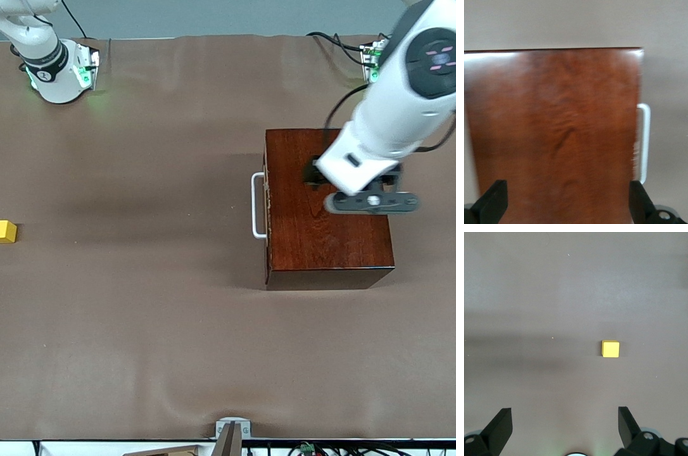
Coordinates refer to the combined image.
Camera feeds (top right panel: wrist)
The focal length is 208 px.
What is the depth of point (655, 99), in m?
0.52
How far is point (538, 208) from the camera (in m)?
0.34
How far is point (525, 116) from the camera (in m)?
0.30
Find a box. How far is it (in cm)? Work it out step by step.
Position in the image: (553, 137)
Endpoints: (471, 143), (635, 143)
Span in the image = 635 − 471 = 164 px
Physical span ≈ 25.0 cm
Depth = focal length × physical span ÷ span in the image = 208 × 25.0 ÷ 164 = 31.7 cm
